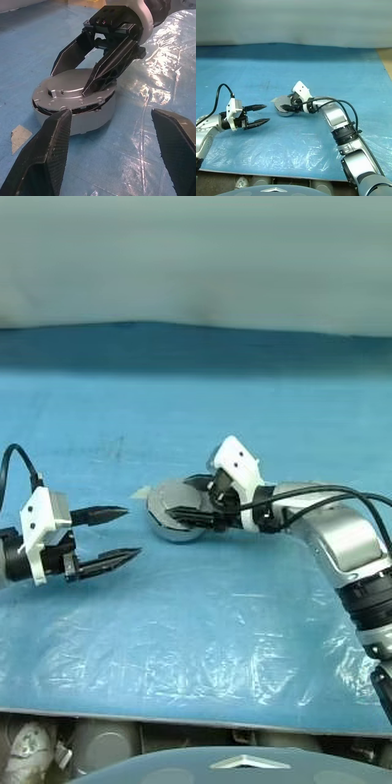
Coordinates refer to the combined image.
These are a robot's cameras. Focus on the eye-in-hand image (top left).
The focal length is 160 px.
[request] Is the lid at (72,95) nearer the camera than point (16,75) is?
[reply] yes
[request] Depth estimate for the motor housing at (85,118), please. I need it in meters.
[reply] approximately 0.150 m
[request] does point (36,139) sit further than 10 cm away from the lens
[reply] no
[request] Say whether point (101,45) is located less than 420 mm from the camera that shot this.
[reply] yes
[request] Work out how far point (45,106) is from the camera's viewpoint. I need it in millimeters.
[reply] approximately 149 mm
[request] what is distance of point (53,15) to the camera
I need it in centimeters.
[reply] approximately 55.7 cm
